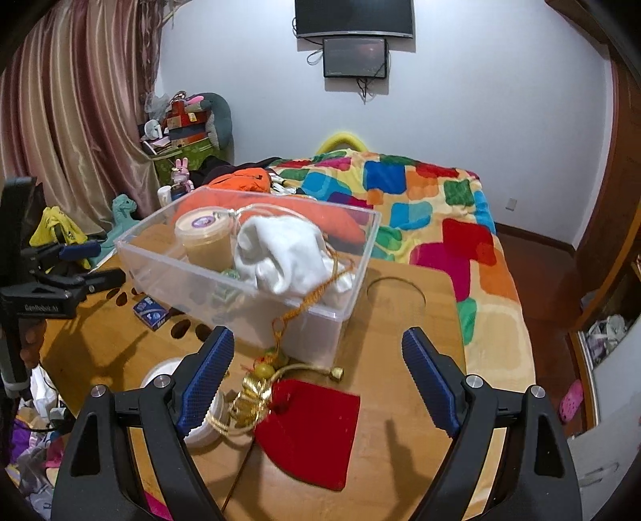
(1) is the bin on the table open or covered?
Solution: it's open at the top.
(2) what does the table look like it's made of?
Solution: it looks like light brown wood.
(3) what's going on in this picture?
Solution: a black gripper with blue pads is held over a wooden table with a clear plastic bin and a red pouch on it, in a bedroom with a patchwork-covered bed behind.
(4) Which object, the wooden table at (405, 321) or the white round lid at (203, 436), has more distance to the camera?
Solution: Probably the wooden table.
